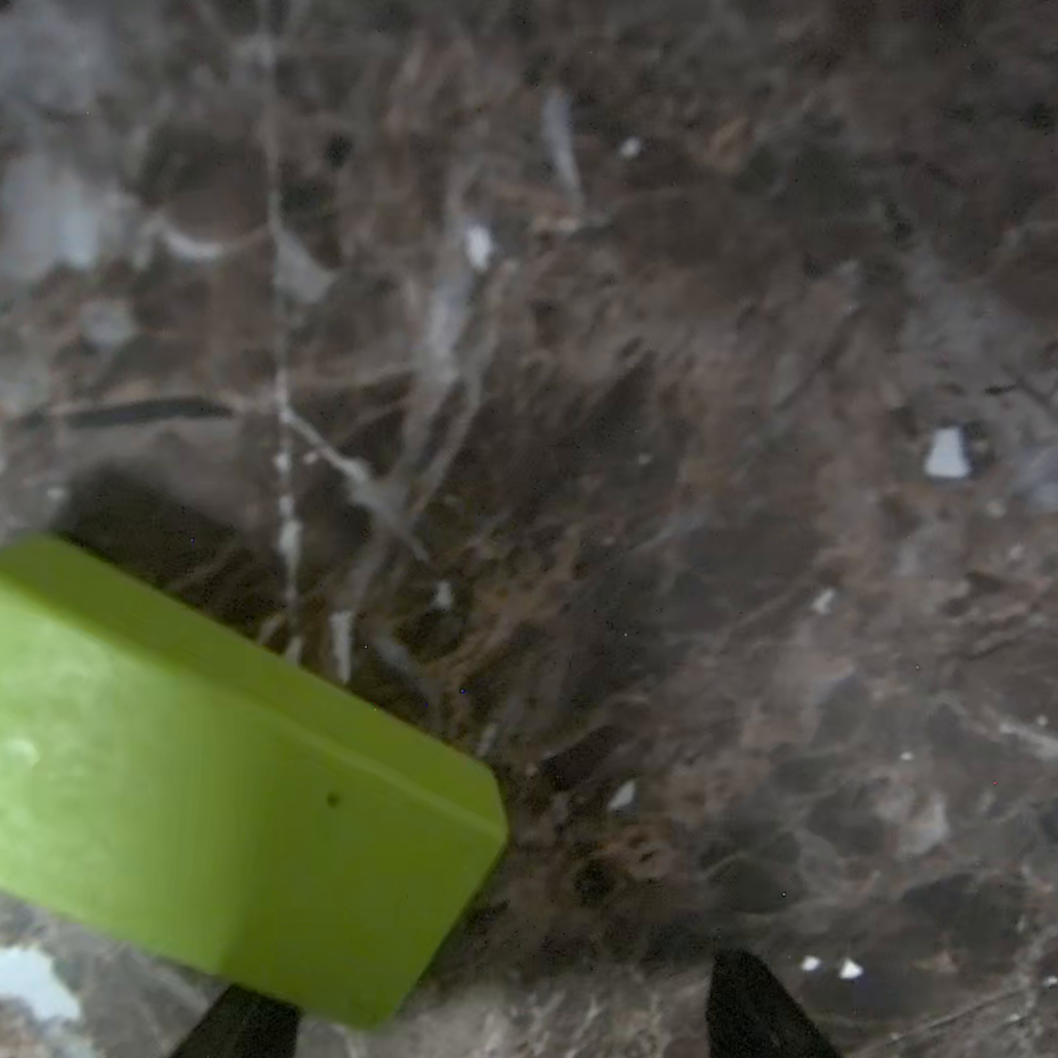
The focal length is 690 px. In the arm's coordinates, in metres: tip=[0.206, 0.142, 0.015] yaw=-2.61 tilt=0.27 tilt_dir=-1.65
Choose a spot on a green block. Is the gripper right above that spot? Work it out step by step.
Green block: pixel (181, 768)
Going straight down, the gripper lands at: (494, 945)
Gap right in the picture ≈ -0.035 m
Gap up in the picture ≈ 0.038 m
Picture right, in the arm's axes = (cos(yaw), sin(yaw)) = (cos(-2.61), sin(-2.61)) = (-0.862, -0.507)
Picture up, in the arm's axes = (-sin(yaw), cos(yaw)) = (0.507, -0.862)
Move = gap right * picture right + gap up * picture up = -0.035 * (-0.862, -0.507) + 0.038 * (0.507, -0.862) = (0.049, -0.015) m
New position = tip + move = (0.206, 0.142) + (0.049, -0.015) = (0.255, 0.127) m
Distance to move = sqrt(0.049^2 + (-0.015)^2) = 0.051 m
Lined up (within 0.02 m)? 0.051 >= 0.02, so no
